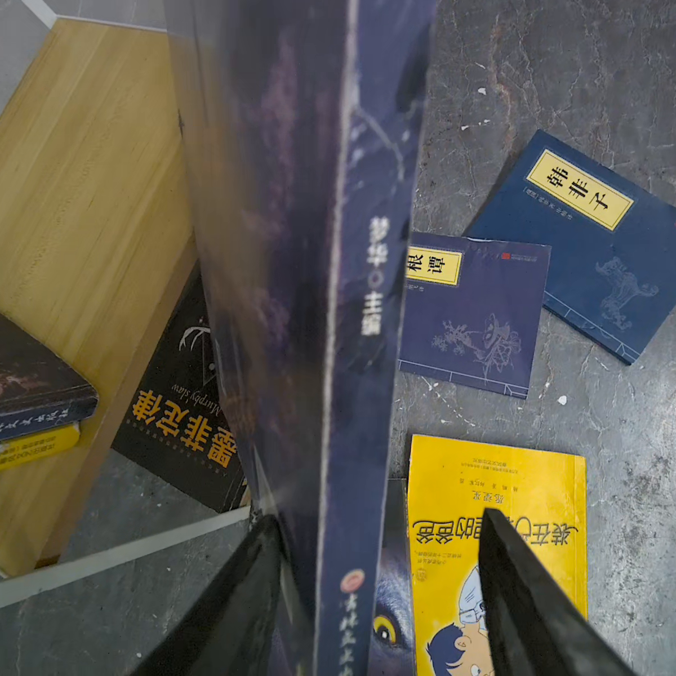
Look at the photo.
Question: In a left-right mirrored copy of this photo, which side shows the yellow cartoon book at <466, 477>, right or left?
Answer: left

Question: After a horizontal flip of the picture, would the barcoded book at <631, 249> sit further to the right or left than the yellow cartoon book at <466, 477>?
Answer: left

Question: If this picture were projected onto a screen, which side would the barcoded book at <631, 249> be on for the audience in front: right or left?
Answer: right

